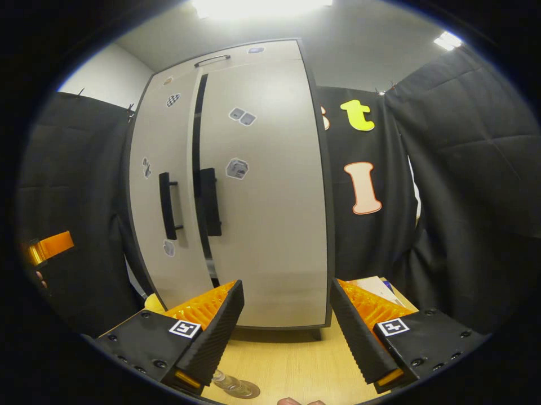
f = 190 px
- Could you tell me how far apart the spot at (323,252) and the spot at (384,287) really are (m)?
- Approximately 0.427 m.
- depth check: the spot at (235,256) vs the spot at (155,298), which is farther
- The spot at (155,298).
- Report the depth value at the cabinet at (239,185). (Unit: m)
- Approximately 0.328 m.
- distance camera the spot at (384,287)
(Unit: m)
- Approximately 0.493 m.
